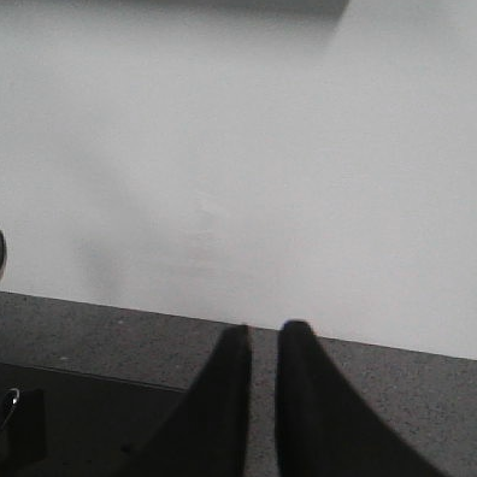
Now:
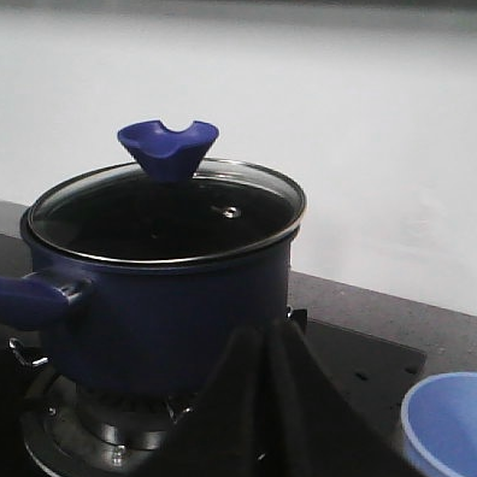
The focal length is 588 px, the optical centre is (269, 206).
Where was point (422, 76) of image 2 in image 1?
[186, 60]
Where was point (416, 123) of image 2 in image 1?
[186, 117]
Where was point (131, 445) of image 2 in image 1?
out of view
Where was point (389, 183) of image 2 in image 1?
[163, 189]
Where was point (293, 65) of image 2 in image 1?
[25, 46]
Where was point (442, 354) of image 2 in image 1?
hidden
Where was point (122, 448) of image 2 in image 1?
out of view
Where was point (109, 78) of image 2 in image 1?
out of view
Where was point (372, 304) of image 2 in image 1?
[156, 332]
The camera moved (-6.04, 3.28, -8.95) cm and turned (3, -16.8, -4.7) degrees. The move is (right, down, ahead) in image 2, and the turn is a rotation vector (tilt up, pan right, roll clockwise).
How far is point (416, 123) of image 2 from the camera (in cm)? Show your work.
Match in image 1: (186, 117)
Lens distortion: small
Without the rotation = (186, 117) rotated by (-3, 16.8, 4.7) degrees = (366, 149)
Disparity in x = 366 − 416 = -50 px
Pixels from centre = 366 − 269 = 97 px
Depth = (focal length × move right − pixels from centre × move ahead) ÷ disparity = (588 × (-6.04) − 97 × (-8.95)) ÷ (-50) = (-3551.52 − (-868.15)) ÷ (-50) = -2683.37 ÷ (-50) = 53.7 cm
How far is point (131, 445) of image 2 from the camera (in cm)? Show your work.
Match in image 1: out of view, so can't triangulate
Depth by eye ≈ 35.5 cm
